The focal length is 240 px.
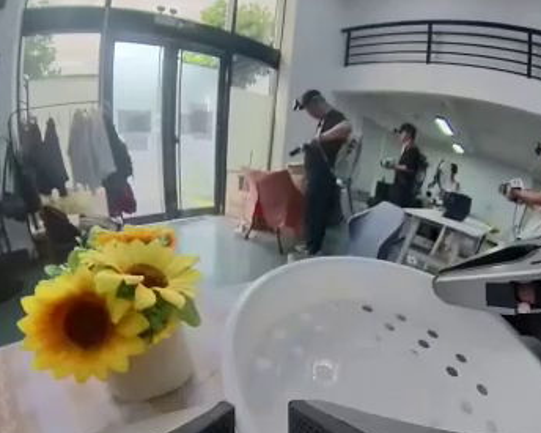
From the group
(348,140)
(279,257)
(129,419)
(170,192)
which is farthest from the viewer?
(170,192)

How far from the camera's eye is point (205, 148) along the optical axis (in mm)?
3384

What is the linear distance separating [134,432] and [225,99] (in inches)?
149.46

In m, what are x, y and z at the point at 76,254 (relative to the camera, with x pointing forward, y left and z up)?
(0.161, 0.159, -0.022)

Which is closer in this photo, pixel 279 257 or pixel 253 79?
pixel 279 257

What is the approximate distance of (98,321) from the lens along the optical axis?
139 mm

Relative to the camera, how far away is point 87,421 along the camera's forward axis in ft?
0.43

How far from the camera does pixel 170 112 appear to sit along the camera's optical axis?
2940 mm

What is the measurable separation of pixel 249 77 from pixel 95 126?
2.39 m

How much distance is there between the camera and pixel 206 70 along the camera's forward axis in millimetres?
3117

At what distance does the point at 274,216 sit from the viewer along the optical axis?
2459 millimetres

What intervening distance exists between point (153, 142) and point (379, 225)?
2.80 metres

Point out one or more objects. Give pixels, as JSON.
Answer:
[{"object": "tray", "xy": [408, 358]}]

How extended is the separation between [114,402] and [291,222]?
7.699 ft

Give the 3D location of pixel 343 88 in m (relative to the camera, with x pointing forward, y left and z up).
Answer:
(4.270, -1.302, 2.352)

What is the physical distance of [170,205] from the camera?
3.19m

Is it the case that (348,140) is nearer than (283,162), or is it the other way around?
(348,140)

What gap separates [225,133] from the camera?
352.8 centimetres
